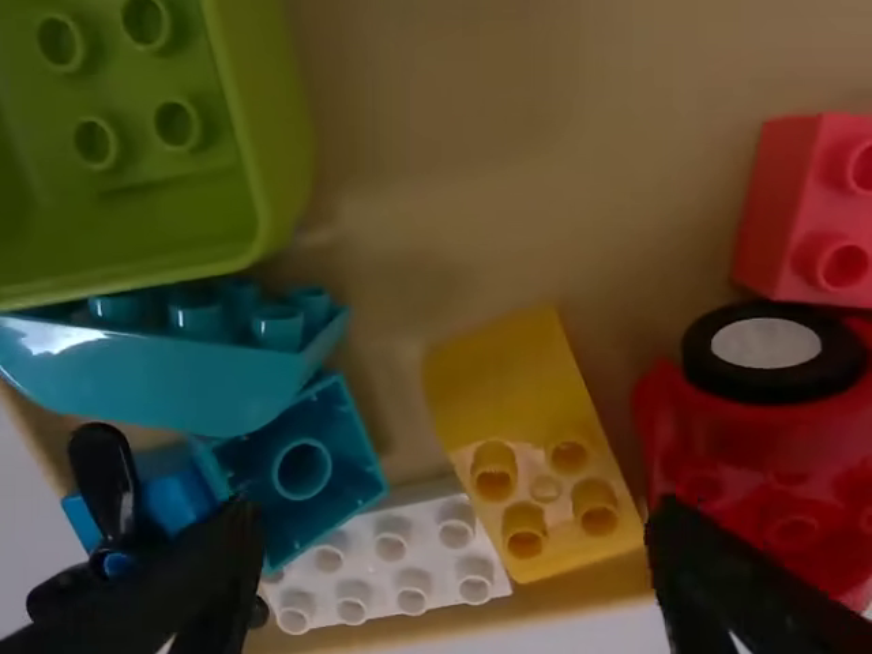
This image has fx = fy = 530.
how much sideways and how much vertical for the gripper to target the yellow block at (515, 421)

1.3 cm right, 0.9 cm up.

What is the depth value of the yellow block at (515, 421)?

Approximately 10.8 cm.

